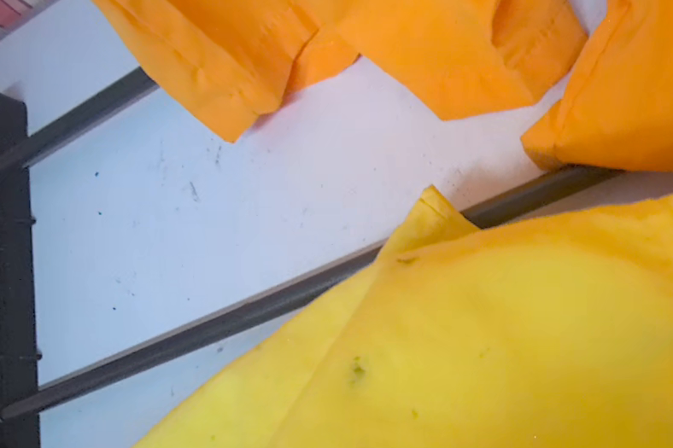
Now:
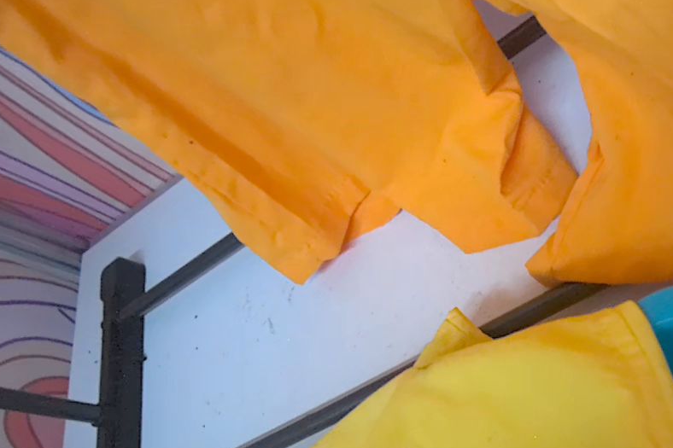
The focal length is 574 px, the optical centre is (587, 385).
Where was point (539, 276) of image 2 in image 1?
[536, 155]
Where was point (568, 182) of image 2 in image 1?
[576, 36]
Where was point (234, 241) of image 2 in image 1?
[144, 78]
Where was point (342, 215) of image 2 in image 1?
[283, 56]
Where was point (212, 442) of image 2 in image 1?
[125, 328]
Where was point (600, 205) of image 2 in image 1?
[625, 66]
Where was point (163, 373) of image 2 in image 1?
[58, 241]
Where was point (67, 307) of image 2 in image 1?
out of view
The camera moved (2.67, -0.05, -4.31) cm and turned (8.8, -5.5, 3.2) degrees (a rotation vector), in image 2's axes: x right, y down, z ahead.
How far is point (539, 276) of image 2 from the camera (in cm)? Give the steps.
Same point in image 1: (536, 155)
Lens distortion: small, but non-square pixels can throw off triangulation
Estimated depth ≈ 33.5 cm
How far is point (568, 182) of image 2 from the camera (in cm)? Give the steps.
Same point in image 1: (576, 36)
Lens distortion: small, but non-square pixels can throw off triangulation
Estimated depth ≈ 36.1 cm
